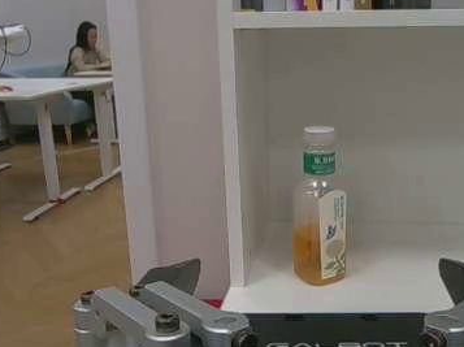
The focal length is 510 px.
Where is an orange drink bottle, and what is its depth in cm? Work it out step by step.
Position in the image: (319, 207)
Edge pixels: (320, 126), (320, 285)
Size in pixels = 285 − 126 = 159 px
Physical size ≈ 20.5 cm
Depth = focal length × physical size / size in pixels = 510 × 20.5 / 159 = 65.8 cm
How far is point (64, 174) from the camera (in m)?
3.938
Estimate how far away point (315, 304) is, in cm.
62.3
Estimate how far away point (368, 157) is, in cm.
85.4
